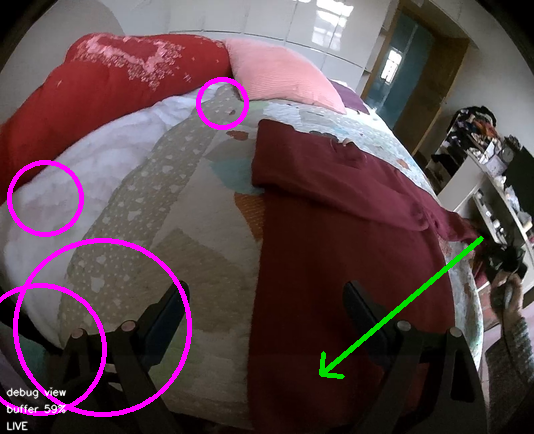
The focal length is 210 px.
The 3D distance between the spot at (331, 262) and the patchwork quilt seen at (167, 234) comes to 18.1 cm.
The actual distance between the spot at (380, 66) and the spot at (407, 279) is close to 298.5 cm.
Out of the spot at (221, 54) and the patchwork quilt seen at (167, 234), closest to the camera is the patchwork quilt seen at (167, 234).
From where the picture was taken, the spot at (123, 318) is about 13.9 cm away.
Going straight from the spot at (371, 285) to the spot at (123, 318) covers 25.9 cm.
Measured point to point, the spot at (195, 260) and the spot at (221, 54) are 72.2 cm apart.
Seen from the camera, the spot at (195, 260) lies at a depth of 19.7 cm.
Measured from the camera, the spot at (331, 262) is 21.0 cm away.
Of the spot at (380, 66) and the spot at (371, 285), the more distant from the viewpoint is the spot at (380, 66).
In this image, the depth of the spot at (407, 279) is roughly 21.9 cm.
